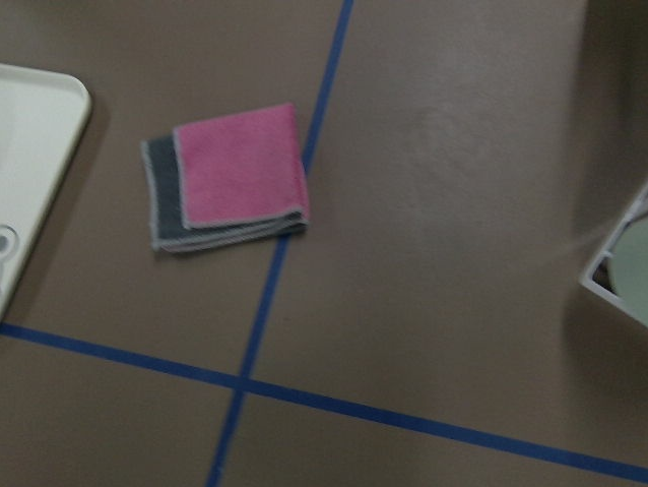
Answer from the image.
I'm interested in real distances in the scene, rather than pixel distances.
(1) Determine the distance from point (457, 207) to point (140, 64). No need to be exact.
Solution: 0.33 m
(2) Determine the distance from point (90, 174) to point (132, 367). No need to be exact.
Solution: 0.18 m
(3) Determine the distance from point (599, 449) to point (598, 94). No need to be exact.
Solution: 0.29 m
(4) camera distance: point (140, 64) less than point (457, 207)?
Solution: no
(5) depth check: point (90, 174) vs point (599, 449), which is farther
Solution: point (90, 174)
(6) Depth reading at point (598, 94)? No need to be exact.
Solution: 0.40 m
